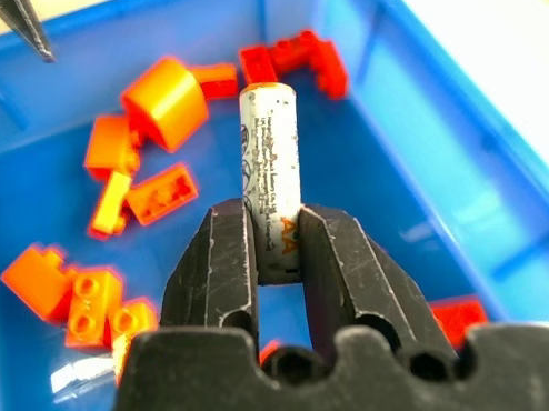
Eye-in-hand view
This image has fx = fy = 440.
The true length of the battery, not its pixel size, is 4.7 cm.
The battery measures 1.3 cm across.
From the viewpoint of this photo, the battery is 10.0 cm away.
